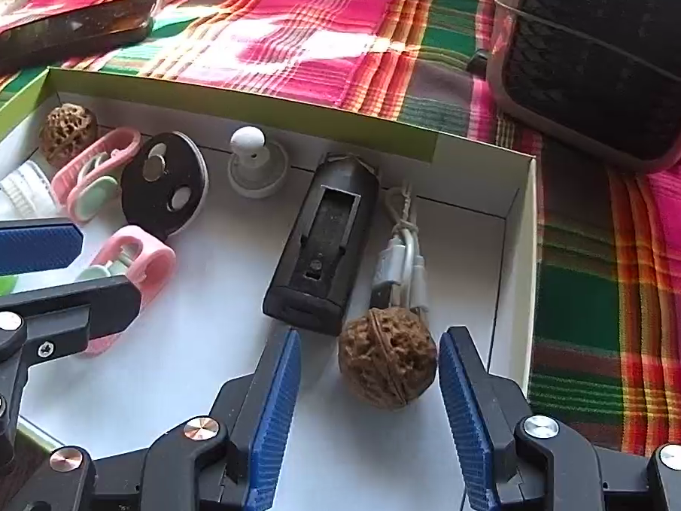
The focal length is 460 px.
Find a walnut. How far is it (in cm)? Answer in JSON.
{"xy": [387, 351], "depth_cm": 12.4}
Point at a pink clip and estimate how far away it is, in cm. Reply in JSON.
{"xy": [120, 144], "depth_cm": 18.6}
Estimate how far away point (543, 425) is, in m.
0.077
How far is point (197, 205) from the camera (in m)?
0.160
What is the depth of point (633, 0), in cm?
15.7
